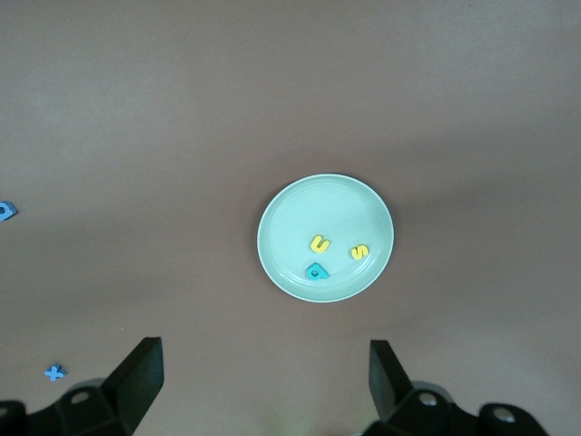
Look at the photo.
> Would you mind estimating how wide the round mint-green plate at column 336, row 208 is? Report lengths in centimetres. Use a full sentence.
The width of the round mint-green plate at column 336, row 208 is 19.7 cm.
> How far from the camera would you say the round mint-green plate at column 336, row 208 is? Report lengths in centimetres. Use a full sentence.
The distance between the lens and the round mint-green plate at column 336, row 208 is 51.5 cm.
